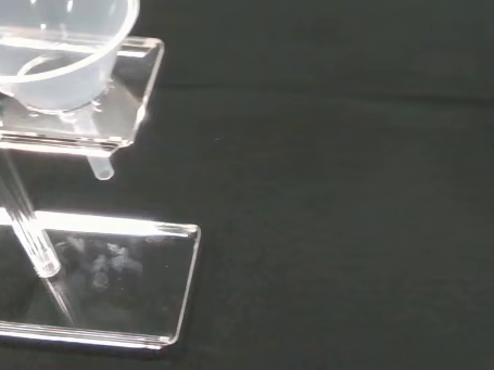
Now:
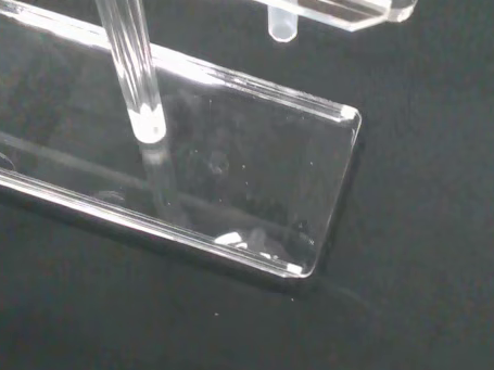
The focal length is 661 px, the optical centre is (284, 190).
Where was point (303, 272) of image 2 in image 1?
[170, 340]
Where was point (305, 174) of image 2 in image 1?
[165, 275]
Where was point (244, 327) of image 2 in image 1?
out of view
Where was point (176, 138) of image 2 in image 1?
[68, 270]
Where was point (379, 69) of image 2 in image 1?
[210, 196]
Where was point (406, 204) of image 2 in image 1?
[240, 280]
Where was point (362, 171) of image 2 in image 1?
[206, 265]
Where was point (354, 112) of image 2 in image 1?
[195, 227]
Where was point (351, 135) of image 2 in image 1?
[194, 242]
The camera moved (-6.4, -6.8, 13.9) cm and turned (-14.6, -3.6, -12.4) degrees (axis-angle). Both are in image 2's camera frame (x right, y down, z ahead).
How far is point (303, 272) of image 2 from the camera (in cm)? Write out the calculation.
In image 1: (170, 340)
Lens distortion: small
Corrected for the turn = (170, 340) rotated by (14.6, 3.6, 12.4) degrees = (203, 147)
Disparity in y = 147 - 272 = -125 px
Pixels from centre = 147 - 190 = -43 px
Depth = (focal length * move down - pixels from centre * move ahead) / disparity = (661 * (-6.8) - (-43) * 13.9) / (-125) = (-4494.8 - (-597.7)) / (-125) = -3897.1 / (-125) = 31.2 cm
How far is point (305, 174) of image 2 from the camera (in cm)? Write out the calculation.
In image 1: (165, 275)
Lens distortion: small
Corrected for the turn = (165, 275) rotated by (14.6, 3.6, 12.4) degrees = (210, 84)
Disparity in x = 210 - 305 = -95 px
Pixels from centre = 210 - 284 = -74 px
Depth = (focal length * move right - pixels from centre * move ahead) / disparity = (661 * (-6.4) - (-74) * 13.9) / (-95) = (-4230.4 - (-1028.6)) / (-95) = -3201.8 / (-95) = 33.7 cm
